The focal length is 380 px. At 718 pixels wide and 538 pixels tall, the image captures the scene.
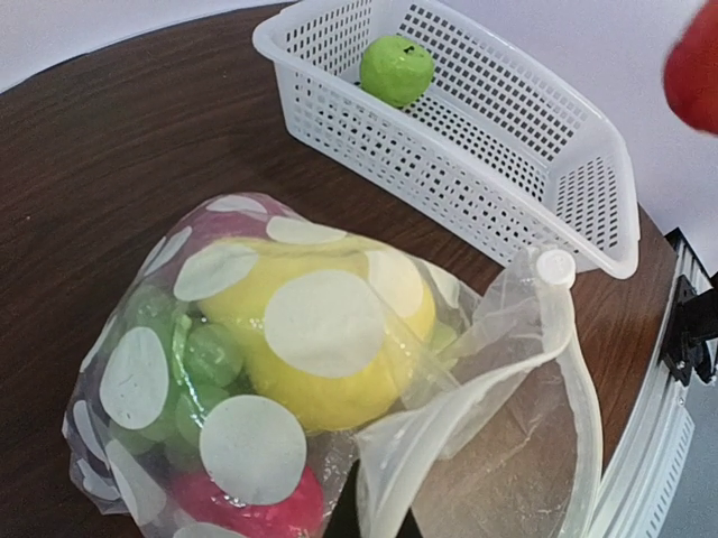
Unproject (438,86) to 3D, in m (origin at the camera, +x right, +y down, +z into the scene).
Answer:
(0.085, -0.237, 0.417)

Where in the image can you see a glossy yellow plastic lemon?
(337, 336)

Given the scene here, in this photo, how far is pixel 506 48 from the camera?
1.185 feet

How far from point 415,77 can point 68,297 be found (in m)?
0.369

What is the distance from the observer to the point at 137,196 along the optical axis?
0.256 m

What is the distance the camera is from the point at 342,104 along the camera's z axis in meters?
0.249

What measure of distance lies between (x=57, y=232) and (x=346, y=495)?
29.0 cm

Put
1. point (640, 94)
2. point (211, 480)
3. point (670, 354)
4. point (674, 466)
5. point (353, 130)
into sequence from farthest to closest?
point (640, 94), point (670, 354), point (674, 466), point (353, 130), point (211, 480)

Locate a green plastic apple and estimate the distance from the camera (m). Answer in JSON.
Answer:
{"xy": [395, 70], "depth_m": 0.341}

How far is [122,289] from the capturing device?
224mm

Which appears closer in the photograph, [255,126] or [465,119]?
[255,126]

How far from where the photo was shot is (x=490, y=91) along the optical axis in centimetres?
39.9

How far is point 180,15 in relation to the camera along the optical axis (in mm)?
384

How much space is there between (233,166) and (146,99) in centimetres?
13.5

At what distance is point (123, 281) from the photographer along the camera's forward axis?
0.226 metres

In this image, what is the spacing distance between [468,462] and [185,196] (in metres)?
0.298

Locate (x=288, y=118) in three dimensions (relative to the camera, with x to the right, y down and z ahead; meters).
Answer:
(-0.069, -0.140, 0.301)

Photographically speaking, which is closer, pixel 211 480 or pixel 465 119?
pixel 211 480

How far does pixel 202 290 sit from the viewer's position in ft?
0.345
